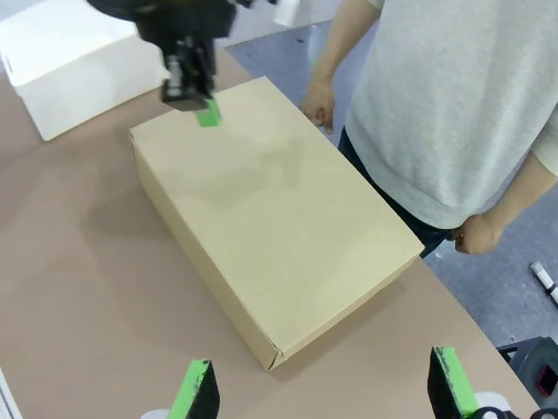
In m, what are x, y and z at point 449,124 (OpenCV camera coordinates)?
(0.232, -0.119, 0.512)

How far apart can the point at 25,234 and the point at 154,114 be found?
11.08 inches

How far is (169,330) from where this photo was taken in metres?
0.460

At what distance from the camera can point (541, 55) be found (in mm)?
366

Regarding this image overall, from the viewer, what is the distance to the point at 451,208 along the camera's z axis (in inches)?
24.35

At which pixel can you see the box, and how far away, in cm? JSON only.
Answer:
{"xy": [270, 209], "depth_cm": 42.6}

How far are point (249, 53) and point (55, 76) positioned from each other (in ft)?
5.553

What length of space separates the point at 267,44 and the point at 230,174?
1891 millimetres

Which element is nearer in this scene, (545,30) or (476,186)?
(545,30)

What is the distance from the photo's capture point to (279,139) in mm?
479

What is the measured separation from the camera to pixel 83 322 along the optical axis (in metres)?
0.456

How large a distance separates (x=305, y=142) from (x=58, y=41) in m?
0.458

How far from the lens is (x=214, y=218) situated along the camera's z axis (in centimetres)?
41.5

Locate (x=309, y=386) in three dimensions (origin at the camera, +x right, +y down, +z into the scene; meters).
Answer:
(0.036, 0.203, 0.433)

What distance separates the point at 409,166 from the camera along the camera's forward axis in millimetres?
615

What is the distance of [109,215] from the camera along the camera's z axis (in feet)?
1.761

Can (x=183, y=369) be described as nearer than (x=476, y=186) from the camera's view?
Yes

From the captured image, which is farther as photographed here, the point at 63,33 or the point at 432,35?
the point at 63,33
